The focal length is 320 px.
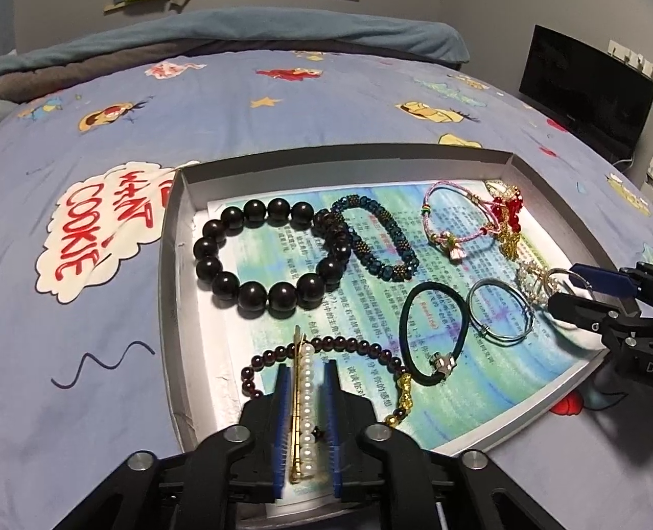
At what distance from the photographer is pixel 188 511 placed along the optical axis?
4.3 centimetres

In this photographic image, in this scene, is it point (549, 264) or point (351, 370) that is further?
point (549, 264)

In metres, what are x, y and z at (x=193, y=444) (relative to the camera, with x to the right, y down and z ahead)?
(-0.043, 0.057, 0.083)

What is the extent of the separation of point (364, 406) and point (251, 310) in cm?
7.8

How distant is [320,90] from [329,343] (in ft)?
1.45

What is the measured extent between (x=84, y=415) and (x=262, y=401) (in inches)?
3.55

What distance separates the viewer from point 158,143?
279 mm

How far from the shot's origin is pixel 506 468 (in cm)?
10.1

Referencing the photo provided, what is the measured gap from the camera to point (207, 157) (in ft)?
0.84

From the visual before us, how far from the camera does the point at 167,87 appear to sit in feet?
1.47

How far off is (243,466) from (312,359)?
0.07 meters

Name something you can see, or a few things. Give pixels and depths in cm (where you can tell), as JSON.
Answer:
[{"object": "grey tray", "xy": [170, 285], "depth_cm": 12.9}, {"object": "dark screen", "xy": [585, 96]}, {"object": "rolled teal blanket", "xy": [234, 24]}]

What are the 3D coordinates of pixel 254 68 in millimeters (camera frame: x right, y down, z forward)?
(-145, -426, 567)

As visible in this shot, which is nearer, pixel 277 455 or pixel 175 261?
pixel 277 455

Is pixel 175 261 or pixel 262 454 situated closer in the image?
pixel 262 454

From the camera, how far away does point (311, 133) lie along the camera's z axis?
313 mm

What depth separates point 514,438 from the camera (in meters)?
0.11

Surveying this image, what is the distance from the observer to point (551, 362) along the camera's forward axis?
0.468 ft
